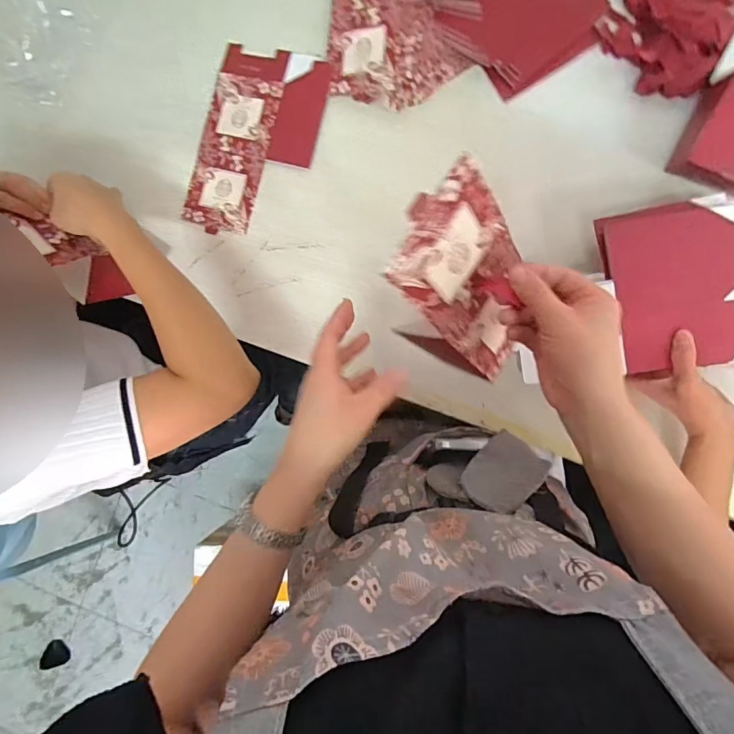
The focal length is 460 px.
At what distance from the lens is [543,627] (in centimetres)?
22.1

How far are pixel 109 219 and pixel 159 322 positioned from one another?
0.115 m

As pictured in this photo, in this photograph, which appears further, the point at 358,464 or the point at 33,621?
the point at 33,621

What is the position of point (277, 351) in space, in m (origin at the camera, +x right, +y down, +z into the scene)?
(-0.122, -0.021, 0.627)

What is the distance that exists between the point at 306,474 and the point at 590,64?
0.619 m

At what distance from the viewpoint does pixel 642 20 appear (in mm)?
577

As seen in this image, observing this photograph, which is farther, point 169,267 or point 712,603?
point 169,267

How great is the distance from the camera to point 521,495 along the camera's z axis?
1.475 feet

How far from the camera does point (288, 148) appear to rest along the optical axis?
0.640 m

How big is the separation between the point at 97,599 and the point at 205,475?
55.5 cm

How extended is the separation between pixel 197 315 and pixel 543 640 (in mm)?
406

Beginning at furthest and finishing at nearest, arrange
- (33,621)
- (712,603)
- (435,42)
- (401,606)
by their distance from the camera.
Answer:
(33,621) > (435,42) > (712,603) > (401,606)

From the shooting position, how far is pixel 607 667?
0.665ft

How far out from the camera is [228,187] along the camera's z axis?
649 millimetres

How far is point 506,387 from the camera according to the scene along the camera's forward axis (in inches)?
23.36

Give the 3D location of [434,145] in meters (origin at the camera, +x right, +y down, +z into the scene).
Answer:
(0.090, -0.295, 0.613)

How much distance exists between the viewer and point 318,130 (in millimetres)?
637

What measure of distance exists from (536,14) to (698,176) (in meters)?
0.288

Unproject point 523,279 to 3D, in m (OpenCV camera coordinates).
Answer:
(0.117, -0.065, 0.344)

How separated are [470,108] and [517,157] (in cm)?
9.4

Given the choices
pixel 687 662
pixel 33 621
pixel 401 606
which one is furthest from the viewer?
pixel 33 621

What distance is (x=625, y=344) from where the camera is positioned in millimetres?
503

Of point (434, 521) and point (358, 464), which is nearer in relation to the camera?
point (434, 521)
